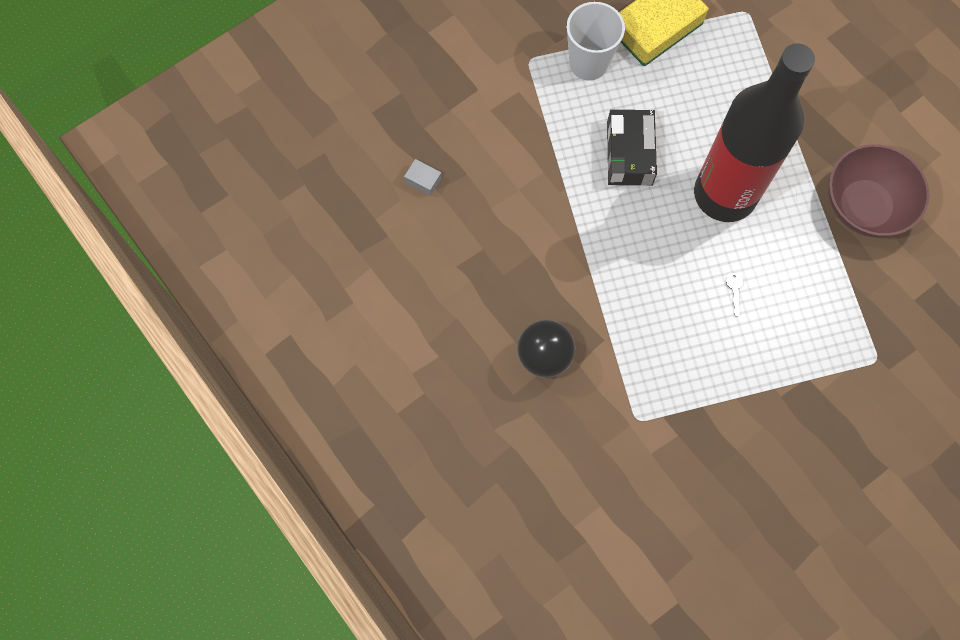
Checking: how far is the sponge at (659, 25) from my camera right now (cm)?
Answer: Approximately 132.2cm
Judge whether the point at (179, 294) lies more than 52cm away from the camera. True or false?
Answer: True
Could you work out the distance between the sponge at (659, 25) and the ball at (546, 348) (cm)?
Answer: Approximately 43.7cm
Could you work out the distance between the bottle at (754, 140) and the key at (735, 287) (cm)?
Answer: Approximately 21.2cm
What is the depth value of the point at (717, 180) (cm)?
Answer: Approximately 120.7cm
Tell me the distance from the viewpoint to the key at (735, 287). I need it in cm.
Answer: Approximately 125.6cm
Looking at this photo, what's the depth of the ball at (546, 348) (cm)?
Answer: Approximately 117.2cm
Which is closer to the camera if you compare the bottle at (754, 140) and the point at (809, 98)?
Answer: The bottle at (754, 140)
